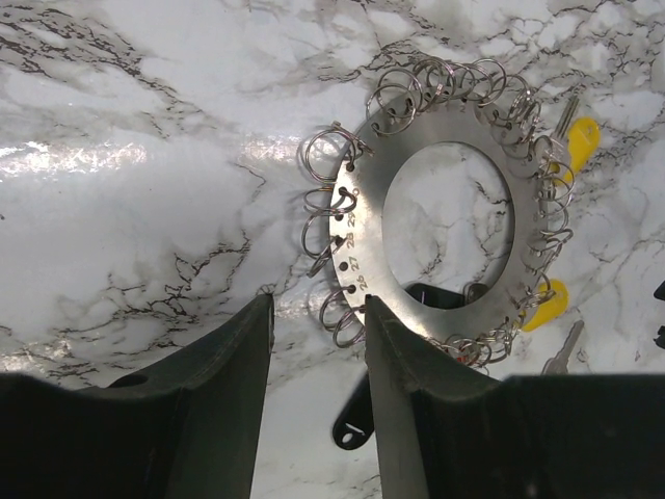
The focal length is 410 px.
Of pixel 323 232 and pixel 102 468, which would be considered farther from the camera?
pixel 323 232

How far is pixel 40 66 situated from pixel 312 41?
101 mm

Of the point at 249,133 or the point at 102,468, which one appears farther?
the point at 249,133

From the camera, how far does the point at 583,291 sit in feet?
0.895

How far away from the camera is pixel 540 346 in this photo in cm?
26.2

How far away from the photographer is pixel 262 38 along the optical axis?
164mm

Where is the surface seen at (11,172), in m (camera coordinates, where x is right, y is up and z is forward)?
(-0.109, 0.028, 0.136)

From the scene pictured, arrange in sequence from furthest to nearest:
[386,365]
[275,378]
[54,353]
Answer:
[275,378], [54,353], [386,365]

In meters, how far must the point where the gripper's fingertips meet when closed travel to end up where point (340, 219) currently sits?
0.052

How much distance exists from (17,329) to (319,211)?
122 millimetres

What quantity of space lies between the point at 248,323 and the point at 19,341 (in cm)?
9.4

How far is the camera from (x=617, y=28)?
253mm

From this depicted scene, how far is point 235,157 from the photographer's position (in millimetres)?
166

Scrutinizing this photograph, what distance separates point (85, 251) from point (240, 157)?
0.223 feet

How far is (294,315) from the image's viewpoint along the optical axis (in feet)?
0.611

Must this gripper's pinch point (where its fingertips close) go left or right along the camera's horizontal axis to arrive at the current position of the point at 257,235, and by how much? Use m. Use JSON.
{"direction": "left", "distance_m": 0.027}

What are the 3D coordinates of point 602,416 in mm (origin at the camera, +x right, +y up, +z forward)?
(21, -13, 31)

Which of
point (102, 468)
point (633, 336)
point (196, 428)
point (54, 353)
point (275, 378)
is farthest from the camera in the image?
point (633, 336)

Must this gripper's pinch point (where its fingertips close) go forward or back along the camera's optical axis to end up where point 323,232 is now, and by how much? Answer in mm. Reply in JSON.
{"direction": "forward", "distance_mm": 38}

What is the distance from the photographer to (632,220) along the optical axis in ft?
0.938

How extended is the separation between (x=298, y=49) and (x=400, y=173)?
0.238 ft

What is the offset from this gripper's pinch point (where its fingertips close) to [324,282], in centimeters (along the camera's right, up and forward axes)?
(0.1, 0.6, 4.1)

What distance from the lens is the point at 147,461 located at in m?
0.056

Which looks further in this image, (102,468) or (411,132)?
(411,132)

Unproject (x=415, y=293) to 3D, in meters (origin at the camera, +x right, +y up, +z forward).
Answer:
(0.042, -0.020, 0.212)

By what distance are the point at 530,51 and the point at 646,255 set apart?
0.600 ft

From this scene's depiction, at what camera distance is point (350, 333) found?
0.200 m
